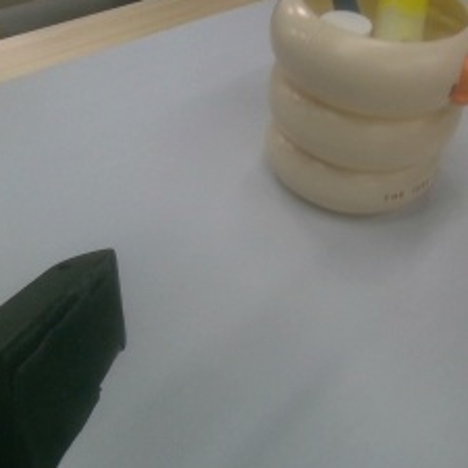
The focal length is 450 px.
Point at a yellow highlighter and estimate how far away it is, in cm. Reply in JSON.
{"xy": [408, 15], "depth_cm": 21.8}
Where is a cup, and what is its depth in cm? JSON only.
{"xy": [369, 94], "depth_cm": 19.1}
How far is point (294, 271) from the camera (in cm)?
22.8
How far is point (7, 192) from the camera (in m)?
0.25
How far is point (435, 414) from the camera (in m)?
0.19
